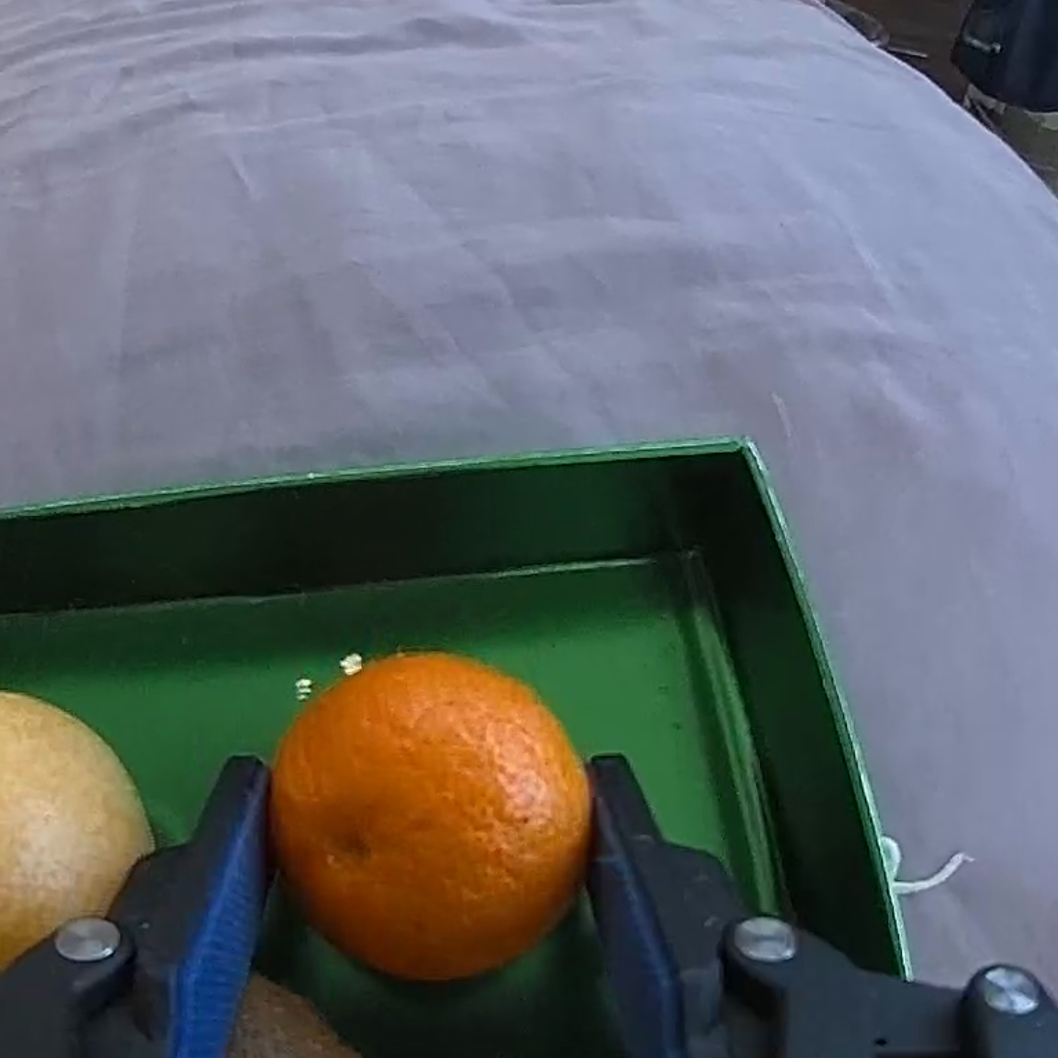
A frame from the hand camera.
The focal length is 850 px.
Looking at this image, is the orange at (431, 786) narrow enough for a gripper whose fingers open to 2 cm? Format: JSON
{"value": false}
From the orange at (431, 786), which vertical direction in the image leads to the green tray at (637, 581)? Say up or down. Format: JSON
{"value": "up"}
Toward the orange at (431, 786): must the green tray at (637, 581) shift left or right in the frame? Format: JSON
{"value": "left"}
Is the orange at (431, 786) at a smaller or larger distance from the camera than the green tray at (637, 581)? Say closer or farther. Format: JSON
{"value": "closer"}
